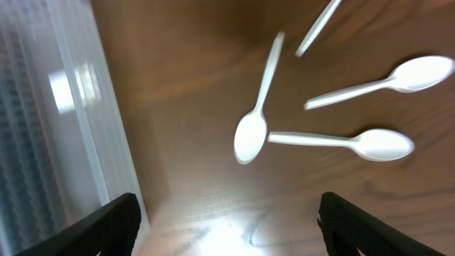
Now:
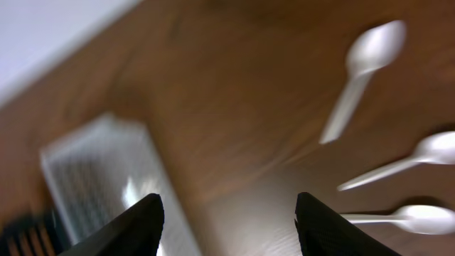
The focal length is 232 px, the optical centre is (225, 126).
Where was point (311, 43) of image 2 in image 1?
out of view
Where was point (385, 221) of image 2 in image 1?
[344, 145]
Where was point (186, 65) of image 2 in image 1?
out of view
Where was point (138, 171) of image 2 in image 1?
[71, 55]
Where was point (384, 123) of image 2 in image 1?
[362, 40]
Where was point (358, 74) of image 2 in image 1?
out of view
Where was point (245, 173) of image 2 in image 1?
[203, 74]
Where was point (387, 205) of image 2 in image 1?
[349, 128]
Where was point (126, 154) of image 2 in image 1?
[59, 33]
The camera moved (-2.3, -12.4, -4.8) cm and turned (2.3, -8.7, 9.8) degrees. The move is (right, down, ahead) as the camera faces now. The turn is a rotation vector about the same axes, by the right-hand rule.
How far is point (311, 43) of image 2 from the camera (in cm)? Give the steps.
Same point in image 1: out of view, so can't triangulate
Depth by eye ≈ 33.1 cm
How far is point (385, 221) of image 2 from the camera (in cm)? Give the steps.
Same point in image 1: (344, 145)
Lens distortion: small
With the camera's turn undone = (344, 145) rotated by (-2.3, 8.7, -9.8) degrees = (395, 131)
Shift in y = 131 - 221 = -90 px
Pixels from centre = 131 - 126 = 5 px
Depth = (focal length * move down - pixels from centre * move ahead) / shift = (232 * (-12.4) - 5 * (-4.8)) / (-90) = (-2876.8 - (-24)) / (-90) = -2852.8 / (-90) = 31.7 cm
